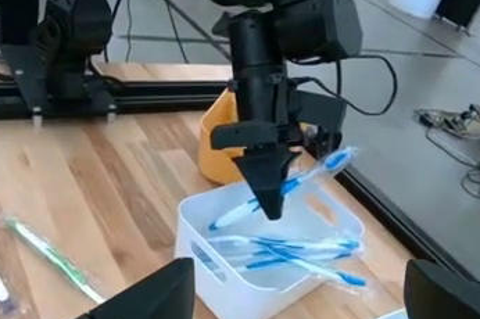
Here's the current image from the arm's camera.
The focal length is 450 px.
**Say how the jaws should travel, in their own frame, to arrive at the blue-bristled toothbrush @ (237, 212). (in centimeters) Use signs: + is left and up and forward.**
(3.6, -14.6, 39.8)

